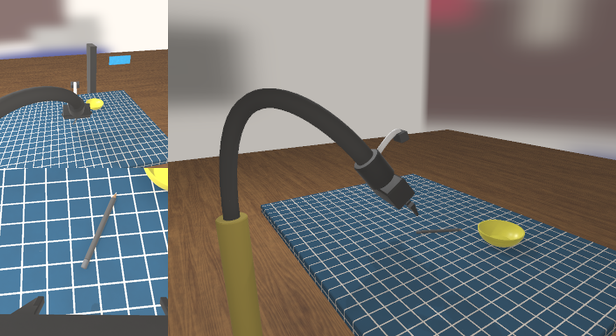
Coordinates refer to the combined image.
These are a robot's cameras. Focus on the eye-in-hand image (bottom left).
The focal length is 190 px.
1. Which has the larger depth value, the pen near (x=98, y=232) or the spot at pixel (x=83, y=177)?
the spot at pixel (x=83, y=177)
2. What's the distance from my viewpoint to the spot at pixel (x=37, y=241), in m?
0.309 metres
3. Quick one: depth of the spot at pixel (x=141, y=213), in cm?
31.2 centimetres
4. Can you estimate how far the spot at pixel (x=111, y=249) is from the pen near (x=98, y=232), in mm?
33 millimetres
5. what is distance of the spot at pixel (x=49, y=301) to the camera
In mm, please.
279 millimetres
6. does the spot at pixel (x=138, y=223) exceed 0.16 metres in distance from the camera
yes
